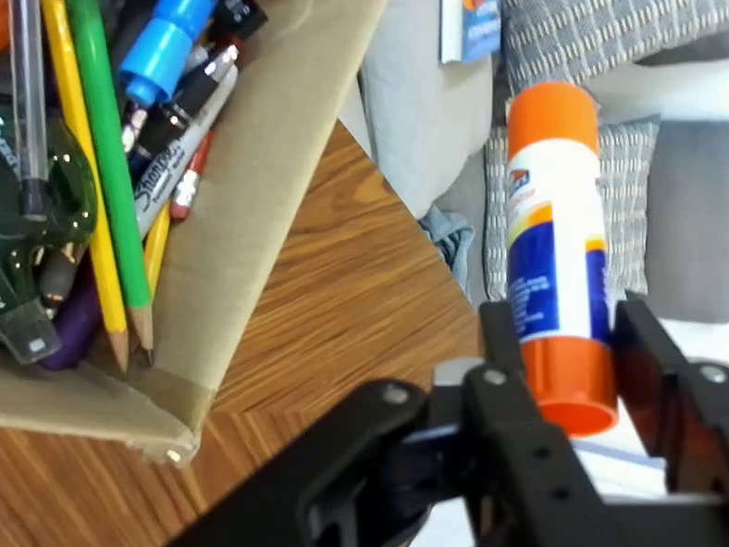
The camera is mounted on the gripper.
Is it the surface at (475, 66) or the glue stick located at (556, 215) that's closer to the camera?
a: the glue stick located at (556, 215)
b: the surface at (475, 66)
a
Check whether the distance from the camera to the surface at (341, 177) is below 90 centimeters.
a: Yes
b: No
a
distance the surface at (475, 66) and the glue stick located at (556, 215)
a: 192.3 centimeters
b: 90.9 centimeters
b
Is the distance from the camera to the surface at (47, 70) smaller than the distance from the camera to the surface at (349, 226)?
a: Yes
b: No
a
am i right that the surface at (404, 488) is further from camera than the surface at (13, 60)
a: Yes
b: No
b
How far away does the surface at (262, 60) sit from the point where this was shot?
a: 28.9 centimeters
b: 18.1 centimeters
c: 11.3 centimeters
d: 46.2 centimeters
a
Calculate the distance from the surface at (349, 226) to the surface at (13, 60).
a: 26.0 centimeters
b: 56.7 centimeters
a
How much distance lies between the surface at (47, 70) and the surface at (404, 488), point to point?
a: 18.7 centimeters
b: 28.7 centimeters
a
